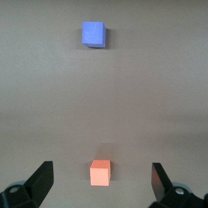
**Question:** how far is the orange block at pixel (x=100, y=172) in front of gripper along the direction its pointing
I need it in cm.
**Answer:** Looks like 36.8 cm.

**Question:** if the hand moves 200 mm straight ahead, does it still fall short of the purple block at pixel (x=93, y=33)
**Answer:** Yes

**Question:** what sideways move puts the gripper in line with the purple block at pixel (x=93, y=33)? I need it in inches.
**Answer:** Around 1.9 in to the left.

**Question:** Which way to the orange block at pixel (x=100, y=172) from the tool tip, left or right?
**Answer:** It's left for the orange block at pixel (x=100, y=172).

